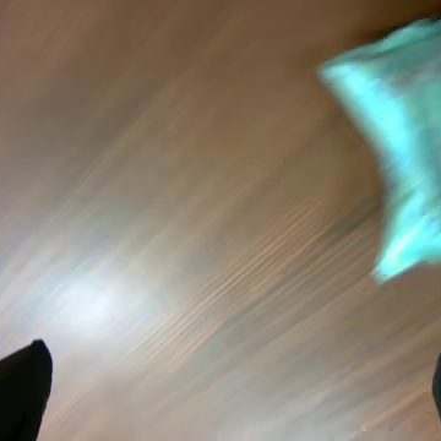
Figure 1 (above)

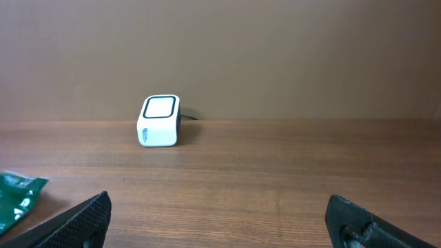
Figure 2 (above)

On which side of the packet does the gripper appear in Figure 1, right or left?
Left

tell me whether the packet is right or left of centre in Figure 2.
Left

